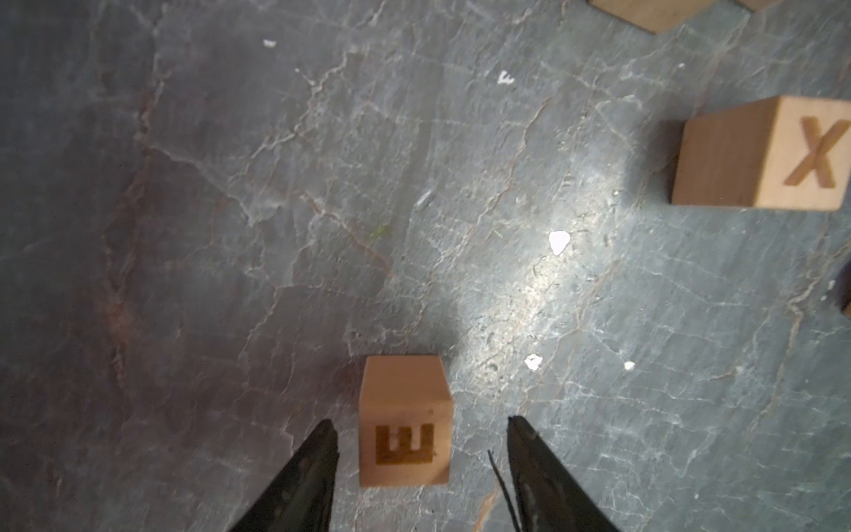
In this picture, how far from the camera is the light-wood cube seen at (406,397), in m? 0.097
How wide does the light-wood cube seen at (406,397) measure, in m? 0.030
